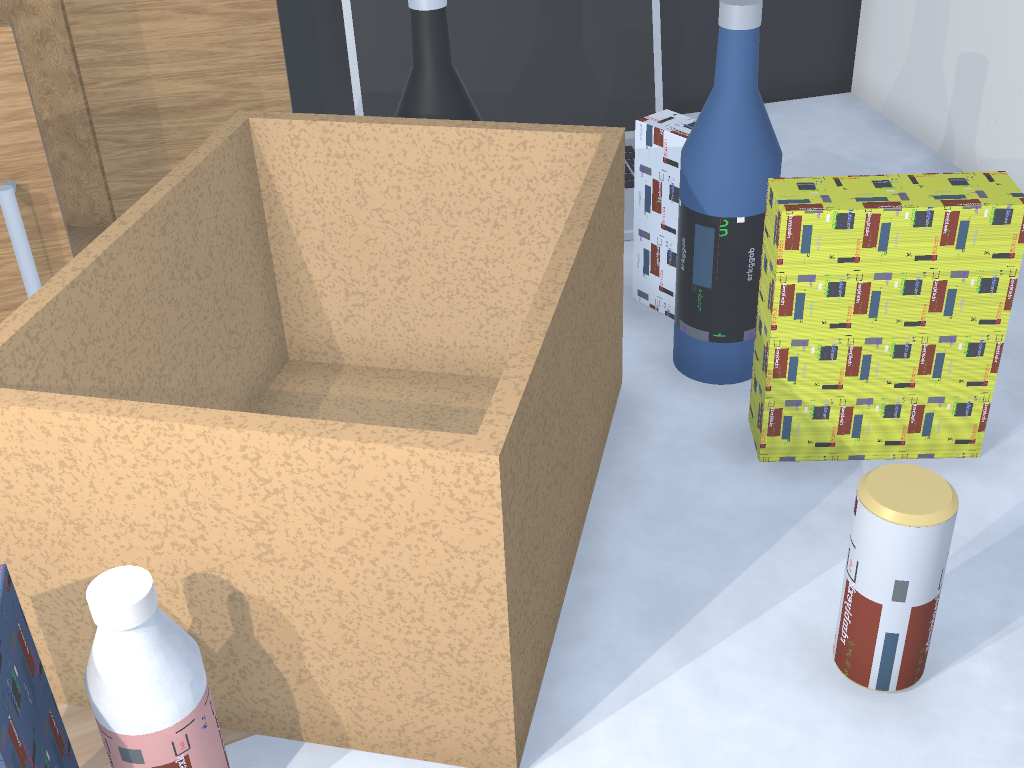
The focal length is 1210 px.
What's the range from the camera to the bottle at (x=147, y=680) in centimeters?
56.2 cm

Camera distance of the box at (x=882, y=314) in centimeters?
82.5 cm

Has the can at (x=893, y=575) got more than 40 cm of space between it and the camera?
yep

